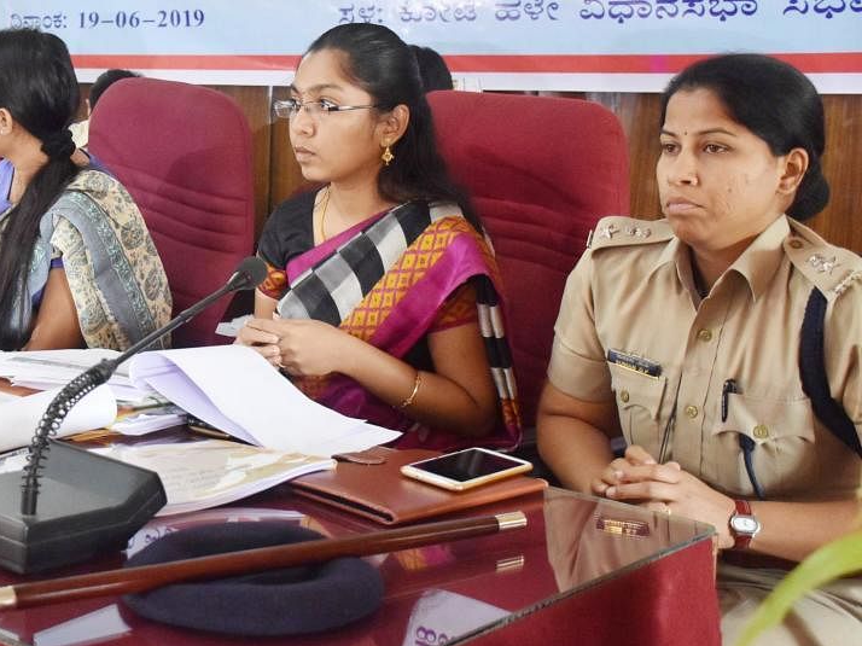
(1) So how long's the notebook in feet? Leave out the unit.
Solution: 0.8
(2) Which is nearest the camera out of the gooseneck microphone near column 73, row 475 and the white paper document near column 252, row 400?
Solution: gooseneck microphone
(3) Tell me how long the white paper document near column 252, row 400 is, end to end. (Unit: feet) Leave out the unit.
Solution: 0.9
